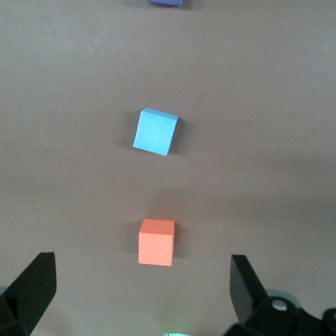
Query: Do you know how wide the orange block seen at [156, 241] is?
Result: ~6.5 centimetres
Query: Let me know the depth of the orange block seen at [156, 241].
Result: ~54.1 centimetres
